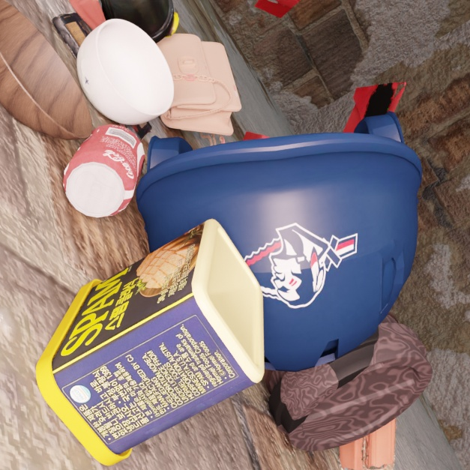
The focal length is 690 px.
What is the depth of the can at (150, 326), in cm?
42.1
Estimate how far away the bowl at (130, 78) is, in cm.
70.7
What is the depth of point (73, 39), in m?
0.750
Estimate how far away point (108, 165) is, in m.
0.524
